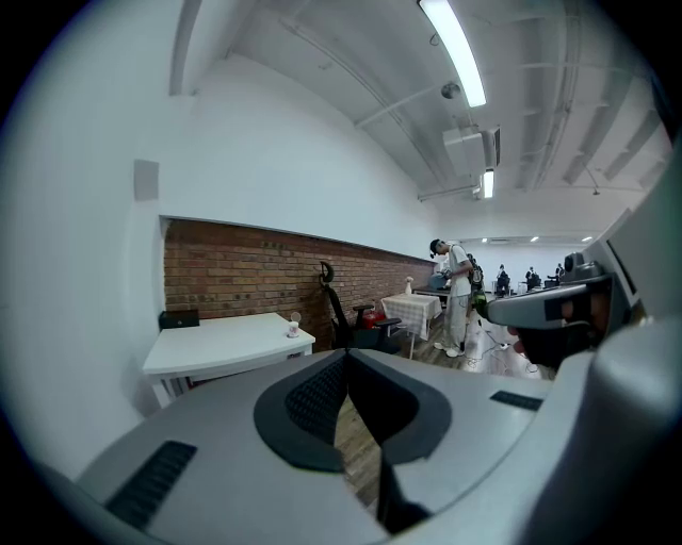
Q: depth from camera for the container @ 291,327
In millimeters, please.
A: 826mm
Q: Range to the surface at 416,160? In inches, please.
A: 94.8in
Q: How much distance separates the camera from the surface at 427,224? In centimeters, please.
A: 360.8cm
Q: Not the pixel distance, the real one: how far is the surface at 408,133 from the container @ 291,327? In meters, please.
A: 2.848m
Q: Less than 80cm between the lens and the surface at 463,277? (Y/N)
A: N
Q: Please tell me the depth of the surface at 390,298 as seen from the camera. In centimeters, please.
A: 217.2cm
